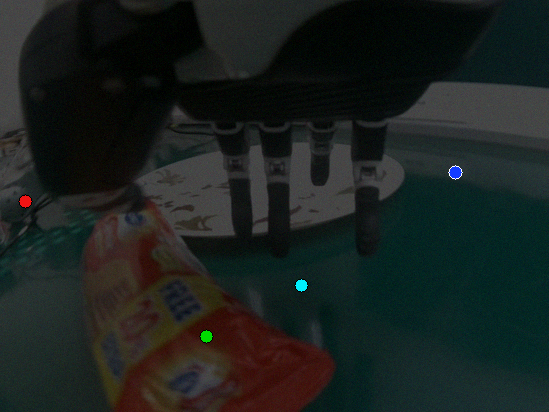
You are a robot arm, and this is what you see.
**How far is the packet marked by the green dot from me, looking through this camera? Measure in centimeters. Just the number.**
8.0

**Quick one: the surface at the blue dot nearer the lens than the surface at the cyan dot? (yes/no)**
No

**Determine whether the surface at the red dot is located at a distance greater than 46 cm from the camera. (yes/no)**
No

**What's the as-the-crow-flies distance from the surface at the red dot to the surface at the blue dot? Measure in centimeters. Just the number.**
47.9

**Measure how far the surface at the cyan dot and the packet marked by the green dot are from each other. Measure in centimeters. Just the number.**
10.4

